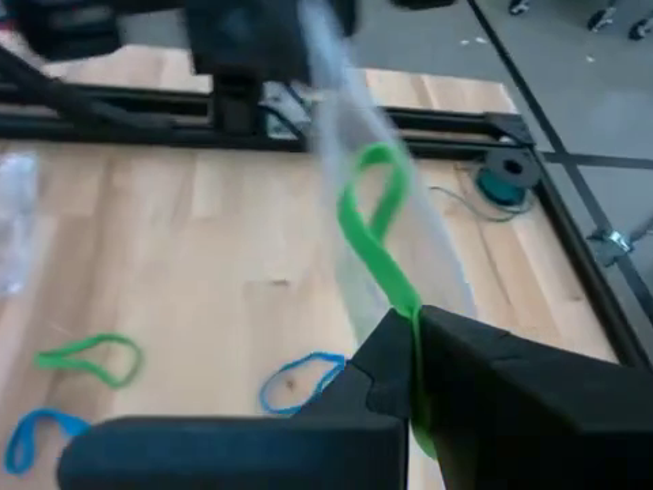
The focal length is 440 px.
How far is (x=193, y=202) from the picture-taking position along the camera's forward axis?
0.452 metres

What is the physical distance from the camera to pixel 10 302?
36.7 centimetres

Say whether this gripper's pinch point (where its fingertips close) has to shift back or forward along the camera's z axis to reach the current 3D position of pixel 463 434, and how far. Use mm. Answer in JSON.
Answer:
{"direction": "back", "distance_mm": 51}

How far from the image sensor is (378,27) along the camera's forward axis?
7.155 feet

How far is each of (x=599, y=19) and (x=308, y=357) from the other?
3147 millimetres

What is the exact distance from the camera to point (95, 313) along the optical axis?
0.371 metres

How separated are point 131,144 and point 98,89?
3.15 inches

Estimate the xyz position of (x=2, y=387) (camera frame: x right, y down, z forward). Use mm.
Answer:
(-227, 100, 331)

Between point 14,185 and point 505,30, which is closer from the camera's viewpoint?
point 14,185

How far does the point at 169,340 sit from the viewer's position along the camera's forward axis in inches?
14.37

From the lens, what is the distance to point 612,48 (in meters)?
2.490

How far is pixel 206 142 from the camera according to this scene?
0.491m

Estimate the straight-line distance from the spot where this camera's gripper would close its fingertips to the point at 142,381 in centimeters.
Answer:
29.6

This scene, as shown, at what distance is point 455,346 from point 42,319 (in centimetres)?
37.8

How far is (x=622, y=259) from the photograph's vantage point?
1.450 m

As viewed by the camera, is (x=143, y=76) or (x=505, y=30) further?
(x=505, y=30)

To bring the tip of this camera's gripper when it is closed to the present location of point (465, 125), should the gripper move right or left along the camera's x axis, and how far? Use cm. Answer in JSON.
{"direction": "right", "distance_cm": 16.4}

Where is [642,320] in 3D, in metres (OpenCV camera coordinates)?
(1.010, 0.241, 1.307)

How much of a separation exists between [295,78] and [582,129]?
219.6 cm

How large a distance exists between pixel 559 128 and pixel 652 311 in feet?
3.050

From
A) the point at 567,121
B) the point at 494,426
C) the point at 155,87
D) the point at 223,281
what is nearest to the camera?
the point at 494,426

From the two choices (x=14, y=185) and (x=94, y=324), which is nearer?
(x=94, y=324)

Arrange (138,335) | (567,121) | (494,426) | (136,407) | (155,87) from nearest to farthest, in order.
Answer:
(494,426)
(136,407)
(138,335)
(155,87)
(567,121)

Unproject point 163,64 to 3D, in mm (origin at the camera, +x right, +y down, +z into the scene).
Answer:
(-201, -225, 570)

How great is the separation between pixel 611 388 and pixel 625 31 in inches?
137.46

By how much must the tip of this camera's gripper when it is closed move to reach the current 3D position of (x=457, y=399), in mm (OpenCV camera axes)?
(-2, 3, -46)

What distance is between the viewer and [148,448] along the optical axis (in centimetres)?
3.7
